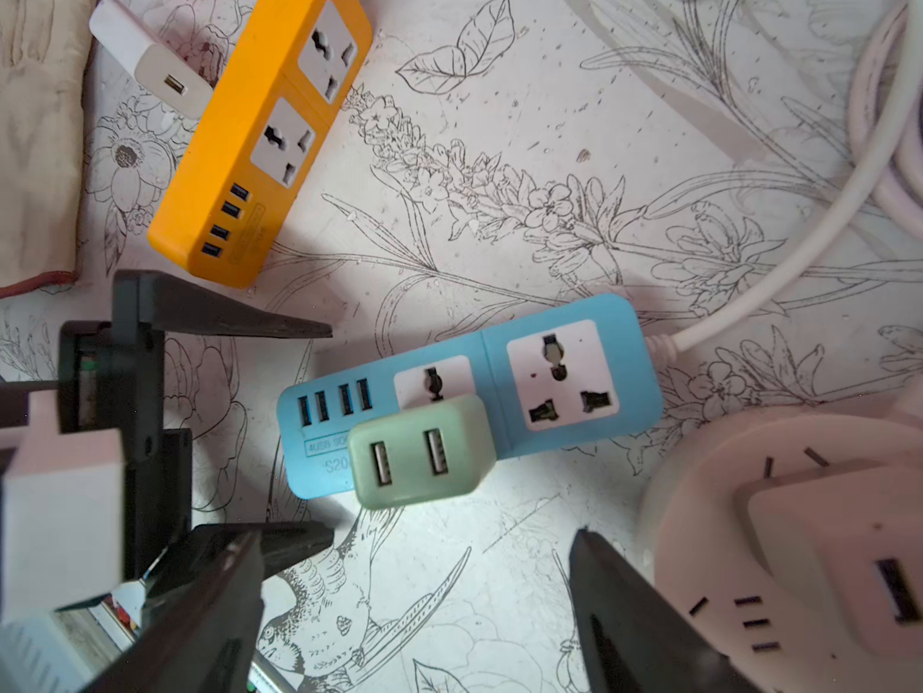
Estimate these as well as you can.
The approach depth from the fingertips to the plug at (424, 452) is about 30 mm.
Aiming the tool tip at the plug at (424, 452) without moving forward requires 2 mm to the right and 4 mm up.
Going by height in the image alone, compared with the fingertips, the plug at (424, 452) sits higher.
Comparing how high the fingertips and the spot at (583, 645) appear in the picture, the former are higher.
